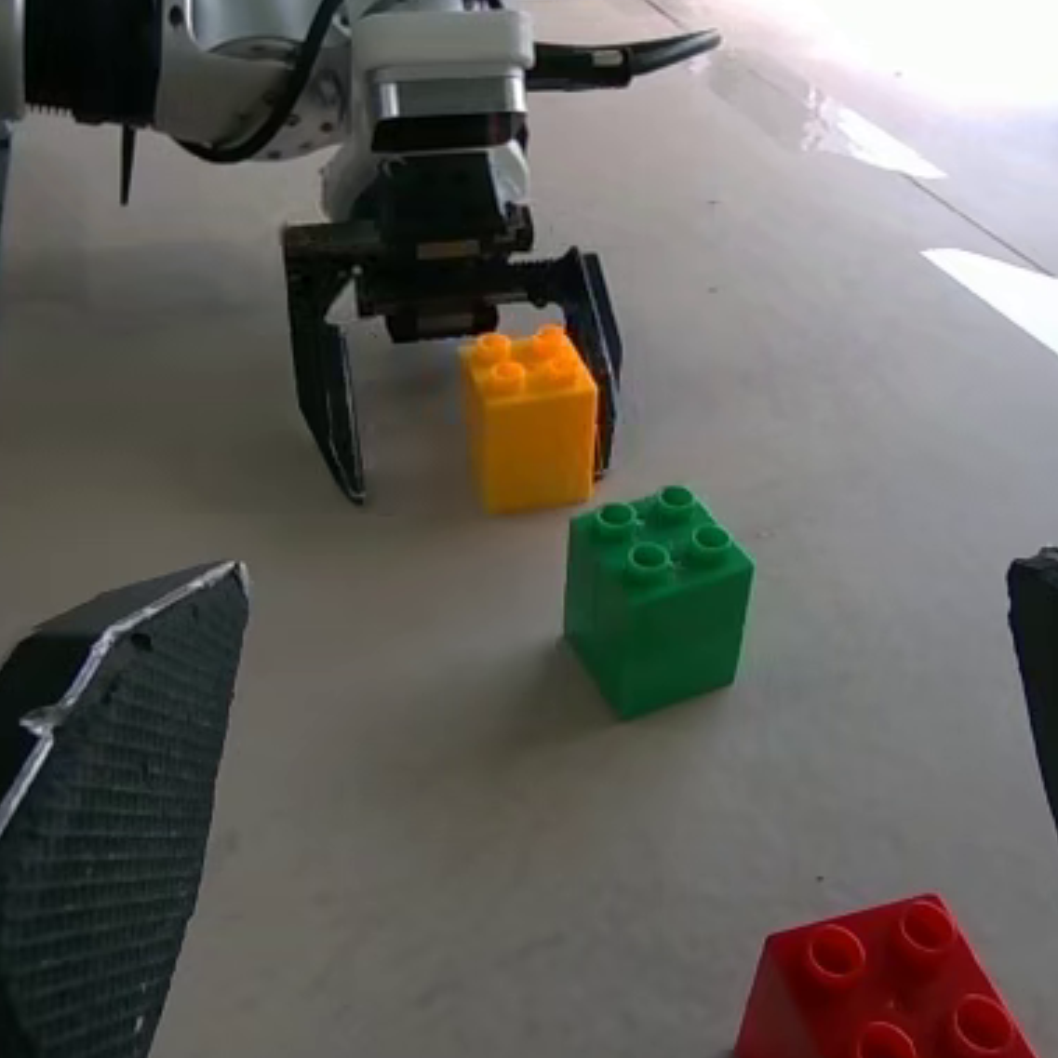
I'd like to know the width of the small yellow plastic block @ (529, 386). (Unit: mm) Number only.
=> 33
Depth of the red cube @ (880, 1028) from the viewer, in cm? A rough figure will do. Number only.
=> 16
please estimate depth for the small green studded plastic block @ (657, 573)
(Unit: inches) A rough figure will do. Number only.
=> 9
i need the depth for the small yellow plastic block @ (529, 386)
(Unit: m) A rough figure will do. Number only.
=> 0.29
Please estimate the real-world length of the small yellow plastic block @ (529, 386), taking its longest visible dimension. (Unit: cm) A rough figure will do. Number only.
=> 5
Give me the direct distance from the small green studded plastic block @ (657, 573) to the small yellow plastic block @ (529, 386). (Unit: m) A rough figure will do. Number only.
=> 0.08
